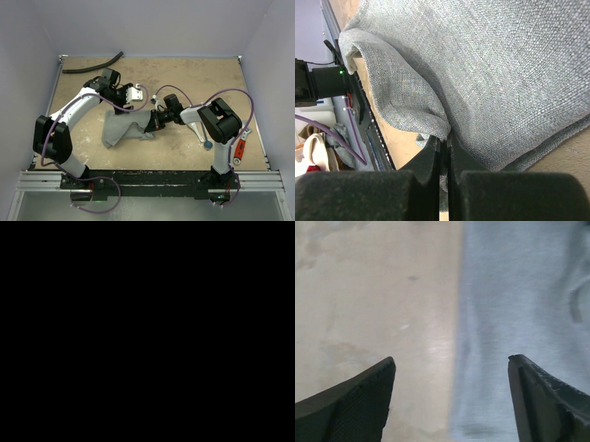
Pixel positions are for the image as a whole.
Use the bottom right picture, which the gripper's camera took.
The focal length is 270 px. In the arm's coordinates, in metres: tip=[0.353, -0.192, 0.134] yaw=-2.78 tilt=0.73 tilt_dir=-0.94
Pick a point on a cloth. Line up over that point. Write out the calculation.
Cloth: pixel (537, 302)
Going straight down, the gripper lands at: (490, 326)
Offset right in the image ~ 0.045 m
Offset up in the image ~ 0.024 m
Image right, in the arm's axes = (cos(yaw), sin(yaw)) = (cos(-2.78), sin(-2.78)) = (-0.935, -0.354)
Image up, in the arm's axes = (-sin(yaw), cos(yaw)) = (0.354, -0.935)
Move = offset right * image right + offset up * image up = 0.045 * (-0.935, -0.354) + 0.024 * (0.354, -0.935) = (-0.034, -0.038) m
Goal = tip + move = (0.353, -0.192) + (-0.034, -0.038) = (0.319, -0.230) m
Distance to move = sqrt((-0.034)**2 + (-0.038)**2) = 0.051 m
Already lined up (within 0.02 m)? 0.051 >= 0.02, so no
